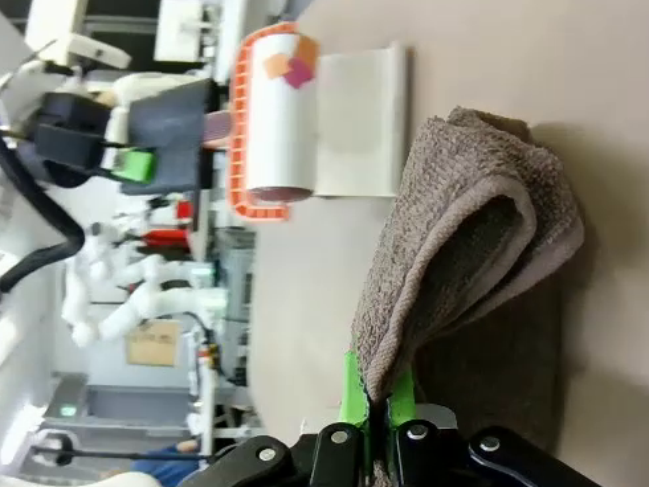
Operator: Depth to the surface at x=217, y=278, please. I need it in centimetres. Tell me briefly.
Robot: In camera coordinates, the surface at x=217, y=278 has a depth of 232.2 centimetres.
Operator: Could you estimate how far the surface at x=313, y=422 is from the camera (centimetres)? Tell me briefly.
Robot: In this image, the depth of the surface at x=313, y=422 is roughly 46.3 centimetres.
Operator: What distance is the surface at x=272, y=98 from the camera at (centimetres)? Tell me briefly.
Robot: The distance between the lens and the surface at x=272, y=98 is 27.2 centimetres.
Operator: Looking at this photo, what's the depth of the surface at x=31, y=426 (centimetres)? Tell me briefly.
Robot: The range from the camera to the surface at x=31, y=426 is 410.8 centimetres.
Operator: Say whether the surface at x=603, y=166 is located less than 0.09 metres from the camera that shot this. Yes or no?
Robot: No
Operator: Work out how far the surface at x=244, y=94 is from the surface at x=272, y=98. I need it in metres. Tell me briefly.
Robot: The estimated distance from the surface at x=272, y=98 to the surface at x=244, y=94 is 0.024 metres.
